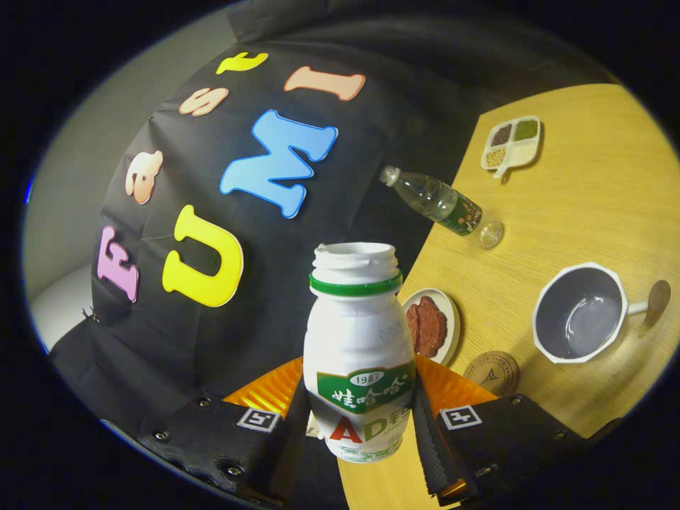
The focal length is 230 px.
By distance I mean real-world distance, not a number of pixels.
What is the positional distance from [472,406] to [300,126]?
0.794m

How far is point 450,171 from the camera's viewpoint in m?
0.633

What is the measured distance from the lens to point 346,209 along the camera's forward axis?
65.0cm

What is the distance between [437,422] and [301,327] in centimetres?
67.0

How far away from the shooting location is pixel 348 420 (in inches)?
3.47

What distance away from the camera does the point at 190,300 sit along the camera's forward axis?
66.8 centimetres

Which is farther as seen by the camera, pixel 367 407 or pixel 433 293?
pixel 433 293

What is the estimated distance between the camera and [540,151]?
25.7 cm

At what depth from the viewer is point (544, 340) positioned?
0.329 ft

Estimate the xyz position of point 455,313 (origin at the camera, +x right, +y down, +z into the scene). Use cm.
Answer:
(18.0, 10.5, 32.3)

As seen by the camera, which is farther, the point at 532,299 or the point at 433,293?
the point at 433,293

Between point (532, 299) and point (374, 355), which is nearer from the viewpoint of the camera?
point (374, 355)

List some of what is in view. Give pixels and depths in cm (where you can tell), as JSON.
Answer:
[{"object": "coaster", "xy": [491, 372], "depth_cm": 20.4}, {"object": "clear water bottle", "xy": [446, 205]}, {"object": "cup", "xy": [581, 313]}, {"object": "small plate", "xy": [451, 327], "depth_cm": 31.9}, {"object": "divided dish", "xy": [512, 145], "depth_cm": 33.5}, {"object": "counter", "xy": [584, 212]}]

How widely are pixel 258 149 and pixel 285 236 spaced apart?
337 mm

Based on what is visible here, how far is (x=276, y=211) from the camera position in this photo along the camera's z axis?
65.1 centimetres

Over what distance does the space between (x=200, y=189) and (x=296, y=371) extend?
762mm

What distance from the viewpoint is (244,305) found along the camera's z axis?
674mm

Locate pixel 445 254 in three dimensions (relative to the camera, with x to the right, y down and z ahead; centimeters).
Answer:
(22.7, -0.2, 46.8)
